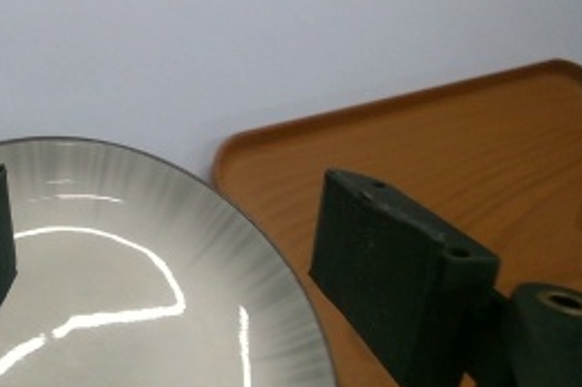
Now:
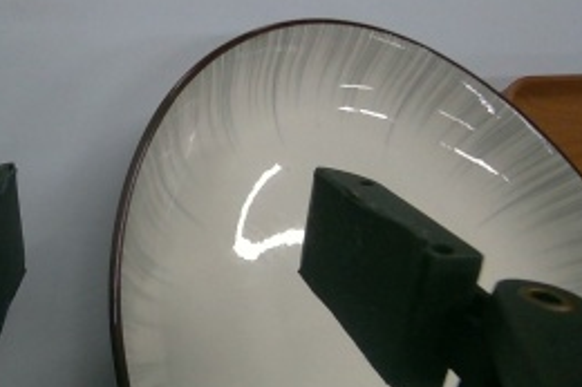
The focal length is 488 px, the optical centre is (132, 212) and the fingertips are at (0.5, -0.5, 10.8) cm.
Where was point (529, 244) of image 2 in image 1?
[226, 276]
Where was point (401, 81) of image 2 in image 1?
[90, 169]
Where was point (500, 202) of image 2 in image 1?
[199, 246]
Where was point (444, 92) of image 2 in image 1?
[129, 170]
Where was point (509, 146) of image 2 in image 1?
[191, 200]
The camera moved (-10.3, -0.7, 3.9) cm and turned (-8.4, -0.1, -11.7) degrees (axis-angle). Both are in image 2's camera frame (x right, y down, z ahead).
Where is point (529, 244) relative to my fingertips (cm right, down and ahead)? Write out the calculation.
Same point in image 1: (226, 276)
Lens distortion: small
Without the rotation = (226, 276) rotated by (8.4, 0.1, 11.7) degrees = (218, 222)
Disparity in x = 218 - 529 = -311 px
Pixels from centre = 218 - 132 = 86 px
Depth = (focal length × move right - pixels from centre × move ahead) / disparity = (488 × (-10.3) - 86 × 3.9) / (-311) = (-5026.4 - 335.4) / (-311) = -5361.8 / (-311) = 17.2 cm
Right of the camera ≈ 14.2 cm
Down from the camera ≈ 1.1 cm
From the fingertips = (right, down, depth) - fingertips = (14.2, 1.1, 17.2) - (0.5, -0.5, 10.8) = (13.7, 1.6, 6.4) cm
Is that point where the fingertips would close? no
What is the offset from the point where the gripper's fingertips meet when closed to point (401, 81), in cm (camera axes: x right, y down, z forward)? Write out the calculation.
Same point in image 1: (90, 169)
Lens distortion: small
Without the rotation = (90, 169) rotated by (8.4, 0.1, 11.7) degrees = (107, 88)
Disparity in x = 107 - 401 = -294 px
Pixels from centre = 107 - 132 = -25 px
Depth = (focal length × move right - pixels from centre × move ahead) / disparity = (488 × (-10.3) - (-25) × 3.9) / (-294) = (-5026.4 - (-97.5)) / (-294) = -4928.9 / (-294) = 16.8 cm
Right of the camera ≈ 9.4 cm
Down from the camera ≈ -4.6 cm
From the fingertips = (right, down, depth) - fingertips = (9.4, -4.6, 16.8) - (0.5, -0.5, 10.8) = (8.9, -4.1, 6.0) cm
Is that point where the fingertips would close? no
